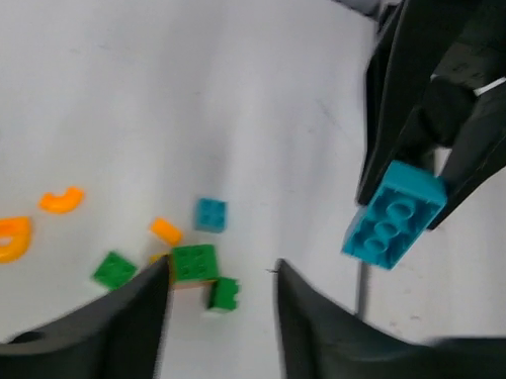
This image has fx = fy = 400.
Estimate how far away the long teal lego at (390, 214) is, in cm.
21.7
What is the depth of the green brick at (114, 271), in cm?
36.5
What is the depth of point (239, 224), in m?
0.452
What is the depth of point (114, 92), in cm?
45.3
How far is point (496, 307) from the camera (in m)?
0.558
